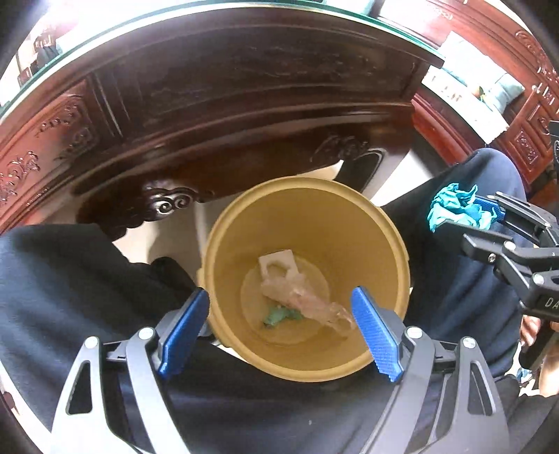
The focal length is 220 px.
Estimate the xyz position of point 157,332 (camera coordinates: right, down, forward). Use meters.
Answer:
(-0.050, 0.040, 0.070)

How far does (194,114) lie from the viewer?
0.624ft

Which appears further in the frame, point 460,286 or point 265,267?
point 265,267

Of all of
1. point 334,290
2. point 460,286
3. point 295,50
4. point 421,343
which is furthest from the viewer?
point 334,290

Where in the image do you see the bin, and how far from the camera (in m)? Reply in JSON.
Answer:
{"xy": [307, 217], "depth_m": 0.393}

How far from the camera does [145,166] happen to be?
0.660ft

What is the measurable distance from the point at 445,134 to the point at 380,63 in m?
0.570

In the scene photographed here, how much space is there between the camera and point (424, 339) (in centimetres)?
6.2

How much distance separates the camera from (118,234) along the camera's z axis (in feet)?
0.790

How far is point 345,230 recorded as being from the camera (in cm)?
37.9

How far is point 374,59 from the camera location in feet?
0.656

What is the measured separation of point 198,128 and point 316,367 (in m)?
0.312

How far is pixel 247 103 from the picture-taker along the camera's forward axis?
0.685 ft

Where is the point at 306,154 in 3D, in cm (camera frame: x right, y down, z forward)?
(3.8, -11.7, 30.7)

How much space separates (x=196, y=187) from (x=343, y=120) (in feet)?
0.761

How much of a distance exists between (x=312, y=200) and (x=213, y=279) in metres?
0.200

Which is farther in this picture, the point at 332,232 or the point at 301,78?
the point at 332,232

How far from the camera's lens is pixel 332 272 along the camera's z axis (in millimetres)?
470
